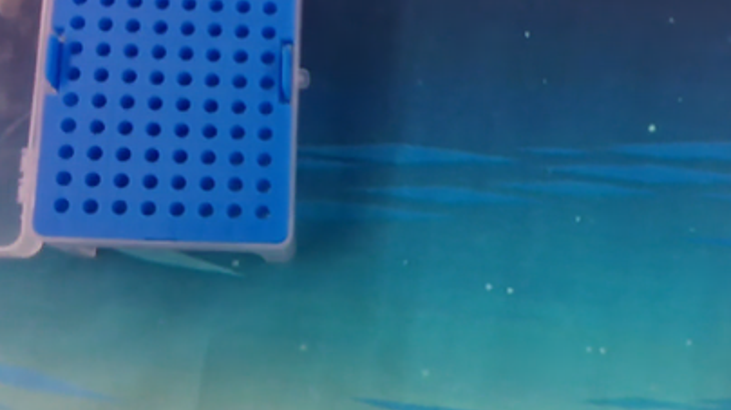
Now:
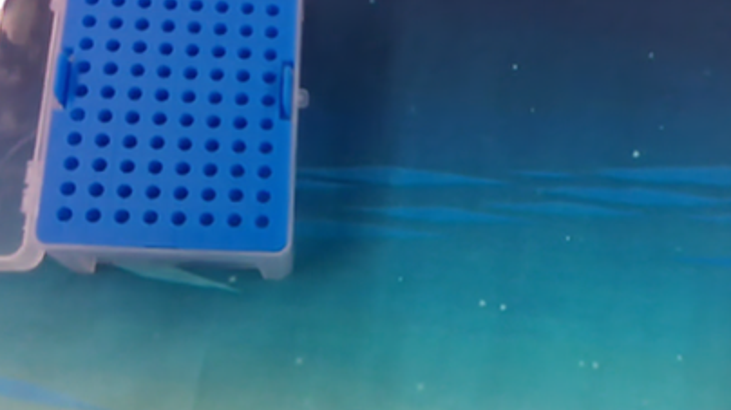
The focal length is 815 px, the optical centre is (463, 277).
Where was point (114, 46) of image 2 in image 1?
[107, 25]
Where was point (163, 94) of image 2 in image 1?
[158, 77]
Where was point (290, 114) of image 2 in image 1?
[290, 97]
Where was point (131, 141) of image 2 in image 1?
[126, 128]
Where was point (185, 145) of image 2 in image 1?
[182, 131]
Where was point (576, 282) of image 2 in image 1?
[585, 266]
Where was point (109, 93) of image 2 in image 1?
[102, 76]
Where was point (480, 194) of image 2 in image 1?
[488, 173]
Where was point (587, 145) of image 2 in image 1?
[600, 120]
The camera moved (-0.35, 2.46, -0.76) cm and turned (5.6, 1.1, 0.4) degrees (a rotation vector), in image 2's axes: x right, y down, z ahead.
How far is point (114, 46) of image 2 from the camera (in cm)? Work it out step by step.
Match in image 1: (107, 25)
Lens distortion: small
Without the rotation = (107, 25) rotated by (-5.6, -1.1, -0.4) degrees = (96, 111)
Parallax in y = 111 - 46 = 65 px
Pixels from centre = 111 - 277 = -166 px
Depth = (focal length · move down - pixels from centre · move ahead) / parallax = (815 · 2.46 - (-166) · (-0.76)) / 65 = (2004.9 - 126.16) / 65 = 1878.74 / 65 = 28.9 cm
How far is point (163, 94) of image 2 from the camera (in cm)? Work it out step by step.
Match in image 1: (158, 77)
Lens distortion: small
Without the rotation = (158, 77) rotated by (-5.6, -1.1, -0.4) degrees = (145, 161)
Parallax in y = 161 - 94 = 67 px
Pixels from centre = 161 - 277 = -116 px
Depth = (focal length · move down - pixels from centre · move ahead) / parallax = (815 · 2.46 - (-116) · (-0.76)) / 67 = (2004.9 - 88.16) / 67 = 1916.74 / 67 = 28.6 cm
